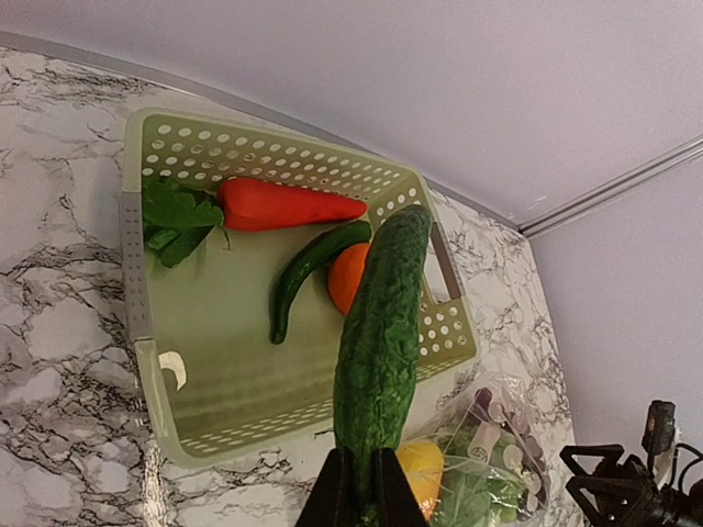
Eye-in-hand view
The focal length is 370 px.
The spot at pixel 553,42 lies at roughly 0.35 metres from the camera.
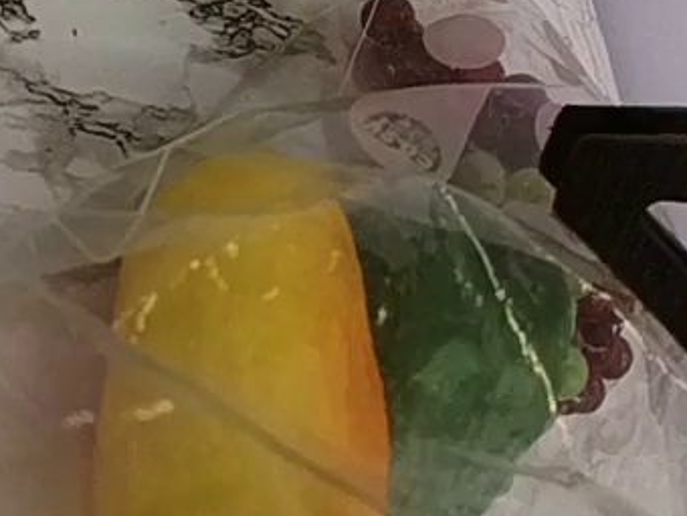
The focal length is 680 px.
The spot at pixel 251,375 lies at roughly 0.12 metres from the camera.
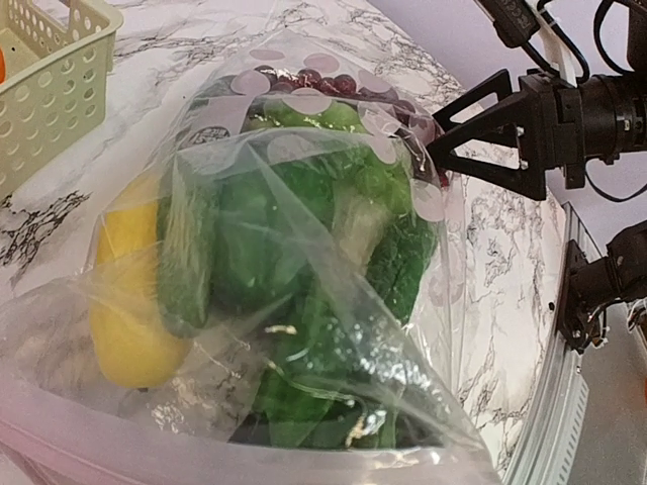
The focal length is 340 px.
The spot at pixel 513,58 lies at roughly 0.45 metres from the camera.
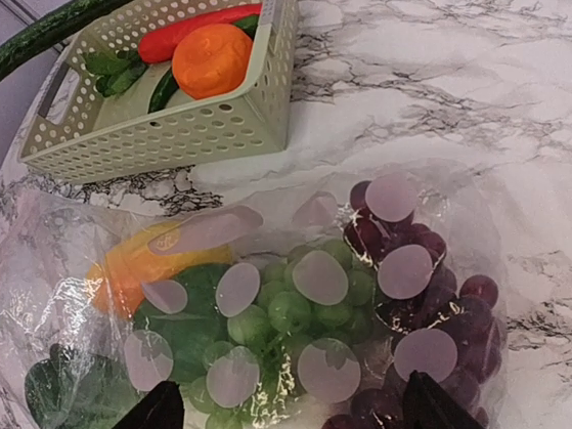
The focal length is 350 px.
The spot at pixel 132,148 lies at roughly 0.27 metres from the camera.
